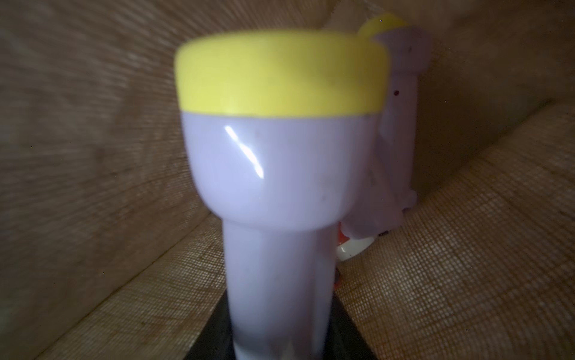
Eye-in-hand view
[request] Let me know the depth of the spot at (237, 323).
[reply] Roughly 0.067 m from the viewpoint.
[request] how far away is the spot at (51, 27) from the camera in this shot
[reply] 0.046 m.
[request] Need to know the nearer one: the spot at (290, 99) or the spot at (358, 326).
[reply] The spot at (290, 99) is closest.
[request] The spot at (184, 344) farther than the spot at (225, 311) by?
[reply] That's about 0.039 m.
